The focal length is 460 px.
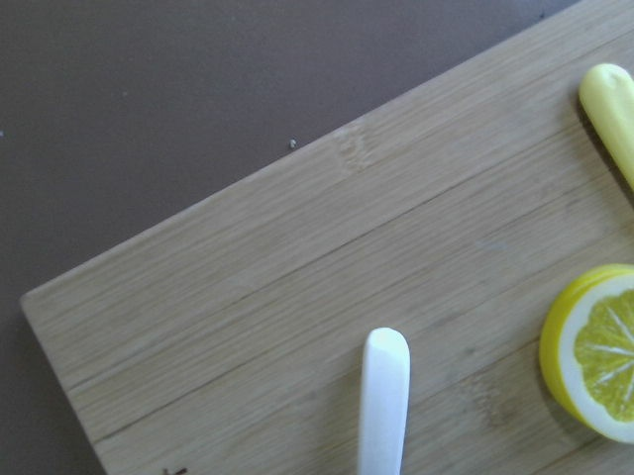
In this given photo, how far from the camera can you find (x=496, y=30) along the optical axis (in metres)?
0.196

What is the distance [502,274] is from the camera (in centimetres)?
17.7

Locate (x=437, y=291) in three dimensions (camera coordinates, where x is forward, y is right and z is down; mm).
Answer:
(176, 46, 21)

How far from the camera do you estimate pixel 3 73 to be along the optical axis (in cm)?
19.5

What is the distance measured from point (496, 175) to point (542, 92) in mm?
38

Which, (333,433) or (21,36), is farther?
(21,36)

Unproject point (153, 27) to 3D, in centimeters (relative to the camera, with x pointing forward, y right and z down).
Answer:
(19.6, -7.1, -8.9)

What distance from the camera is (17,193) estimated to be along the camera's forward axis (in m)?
0.193

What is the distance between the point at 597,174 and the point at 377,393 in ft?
0.392

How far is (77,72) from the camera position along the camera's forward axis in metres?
0.195

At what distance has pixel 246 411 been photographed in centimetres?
17.5

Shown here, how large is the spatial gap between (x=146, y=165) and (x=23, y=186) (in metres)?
0.053

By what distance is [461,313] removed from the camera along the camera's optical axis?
176mm

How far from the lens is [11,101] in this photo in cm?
19.4

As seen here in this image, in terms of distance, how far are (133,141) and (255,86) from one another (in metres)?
0.057

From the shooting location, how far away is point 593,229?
0.582 feet

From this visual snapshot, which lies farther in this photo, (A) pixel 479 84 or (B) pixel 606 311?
(A) pixel 479 84

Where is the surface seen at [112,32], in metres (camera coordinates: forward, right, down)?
(0.196, -0.088, -0.087)

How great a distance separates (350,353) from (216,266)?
0.061m

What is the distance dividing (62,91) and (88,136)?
0.022 m

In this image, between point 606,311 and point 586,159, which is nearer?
point 606,311
